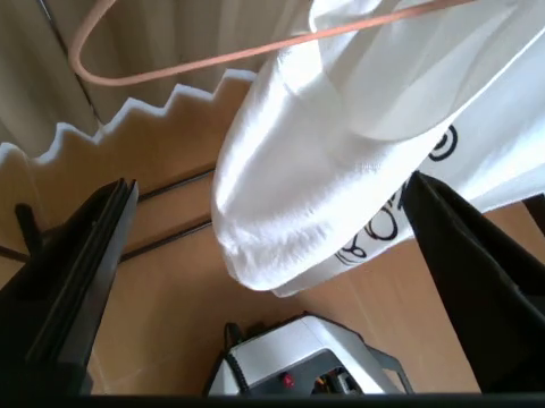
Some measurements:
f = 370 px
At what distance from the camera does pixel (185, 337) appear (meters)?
1.100 m
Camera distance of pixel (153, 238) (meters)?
1.164 m
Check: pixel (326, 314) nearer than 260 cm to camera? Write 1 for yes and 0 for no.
1
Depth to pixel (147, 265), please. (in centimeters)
113.9 cm
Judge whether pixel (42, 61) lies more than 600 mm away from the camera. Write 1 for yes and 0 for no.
1
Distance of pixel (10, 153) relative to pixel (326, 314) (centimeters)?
115.9 cm
